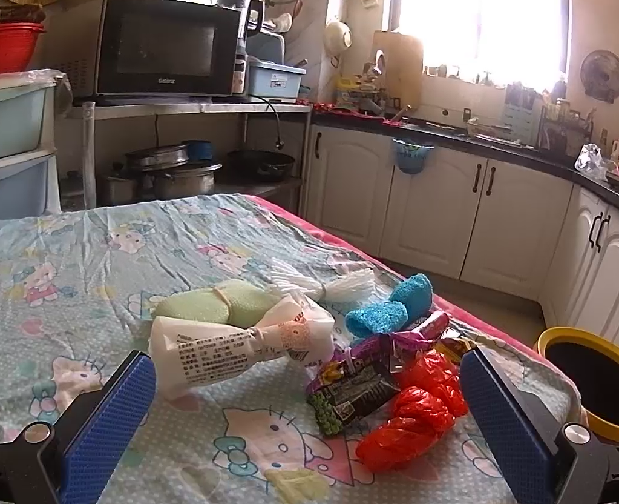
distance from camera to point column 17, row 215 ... 25.6in
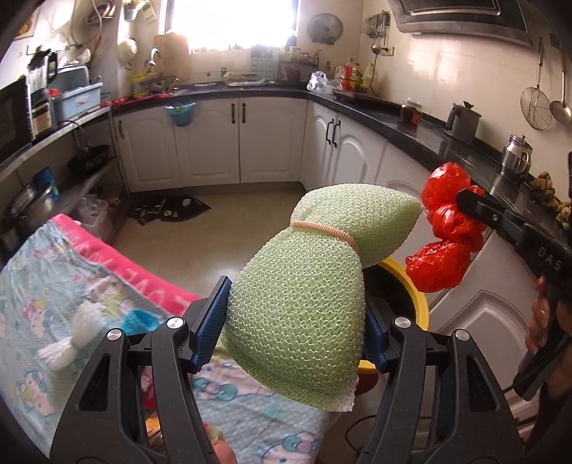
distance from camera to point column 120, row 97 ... 42.7in
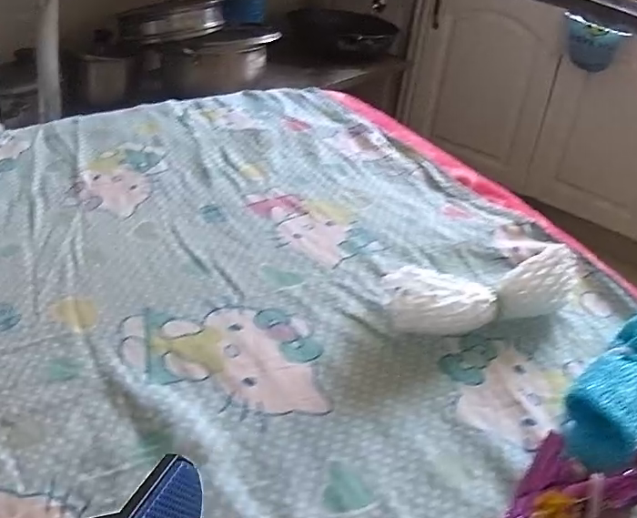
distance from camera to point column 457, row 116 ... 64.5in
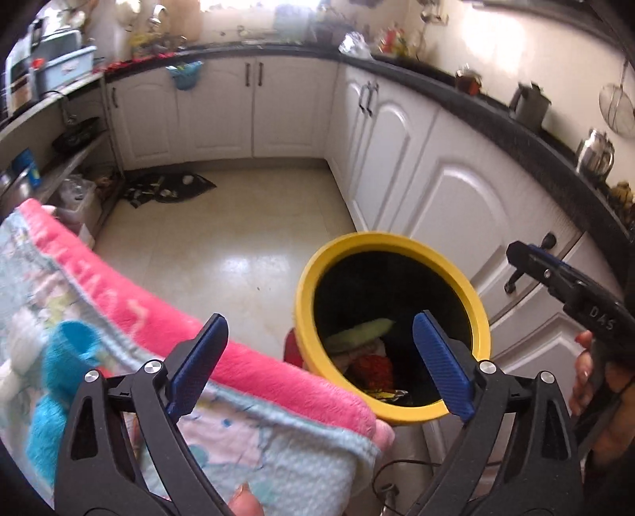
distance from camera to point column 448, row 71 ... 36.0in
